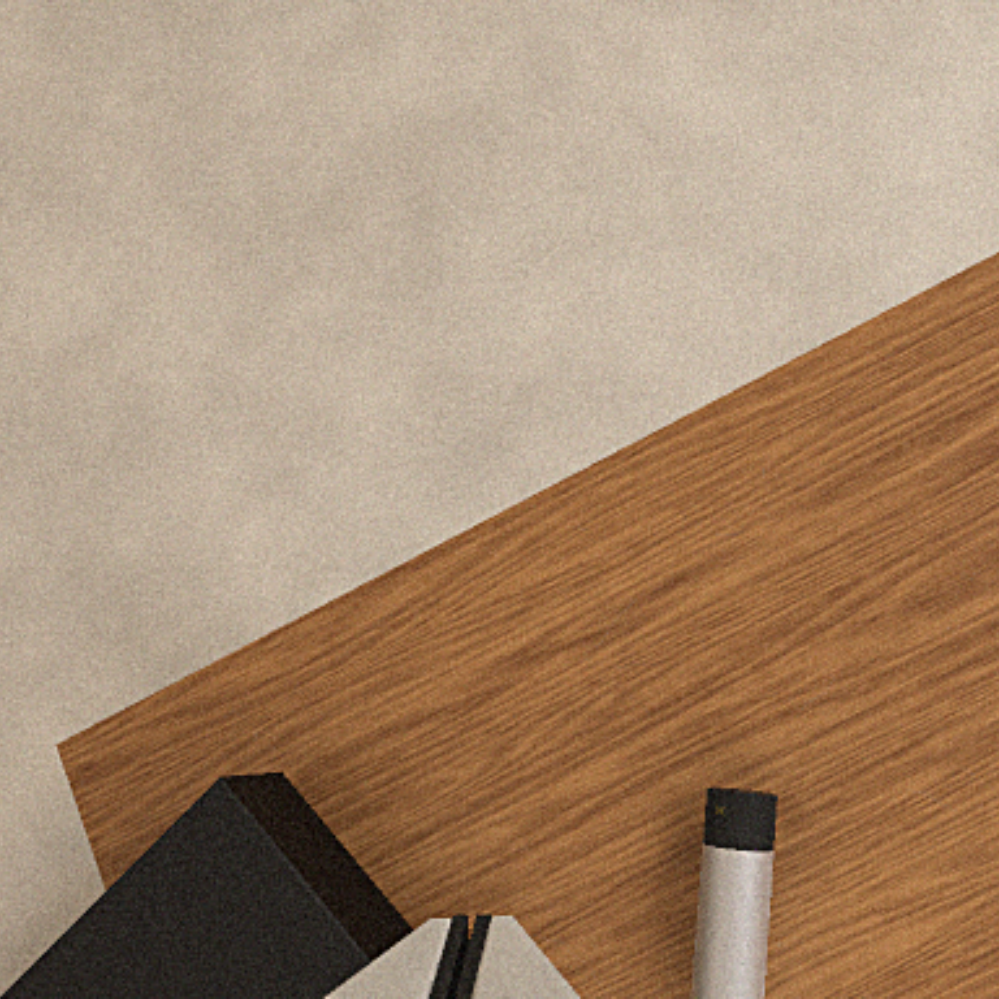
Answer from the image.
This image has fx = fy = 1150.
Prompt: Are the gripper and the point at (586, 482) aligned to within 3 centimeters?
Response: yep

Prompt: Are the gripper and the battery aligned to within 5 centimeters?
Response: nope

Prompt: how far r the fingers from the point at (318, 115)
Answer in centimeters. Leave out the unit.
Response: 37

